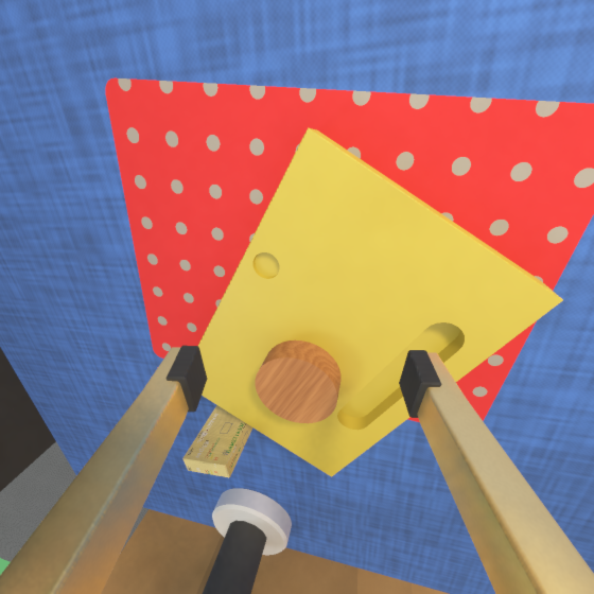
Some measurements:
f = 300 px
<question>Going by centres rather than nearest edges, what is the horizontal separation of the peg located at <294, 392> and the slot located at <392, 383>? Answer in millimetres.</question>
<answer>59 mm</answer>
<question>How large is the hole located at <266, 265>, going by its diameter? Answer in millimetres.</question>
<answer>16 mm</answer>
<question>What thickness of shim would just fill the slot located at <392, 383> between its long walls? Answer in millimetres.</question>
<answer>23 mm</answer>
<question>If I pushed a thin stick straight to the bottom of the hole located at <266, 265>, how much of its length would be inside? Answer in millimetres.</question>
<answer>4 mm</answer>
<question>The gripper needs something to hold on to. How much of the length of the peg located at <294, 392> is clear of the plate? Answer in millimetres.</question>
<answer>19 mm</answer>
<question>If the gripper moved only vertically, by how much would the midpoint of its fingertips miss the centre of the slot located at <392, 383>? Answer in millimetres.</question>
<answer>76 mm</answer>
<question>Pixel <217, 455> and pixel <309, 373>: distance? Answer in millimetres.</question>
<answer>112 mm</answer>
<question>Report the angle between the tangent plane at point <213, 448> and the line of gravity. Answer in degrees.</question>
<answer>0 degrees</answer>
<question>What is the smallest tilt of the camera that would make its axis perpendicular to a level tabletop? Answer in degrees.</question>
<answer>30 degrees</answer>
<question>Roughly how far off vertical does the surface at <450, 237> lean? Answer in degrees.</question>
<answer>90 degrees</answer>
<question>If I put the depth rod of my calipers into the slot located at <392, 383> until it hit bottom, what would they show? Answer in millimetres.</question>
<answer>11 mm</answer>
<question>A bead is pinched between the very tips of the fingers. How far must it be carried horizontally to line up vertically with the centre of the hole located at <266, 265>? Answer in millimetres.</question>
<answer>40 mm</answer>
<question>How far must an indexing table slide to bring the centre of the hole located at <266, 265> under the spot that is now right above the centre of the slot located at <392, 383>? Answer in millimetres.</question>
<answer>109 mm</answer>
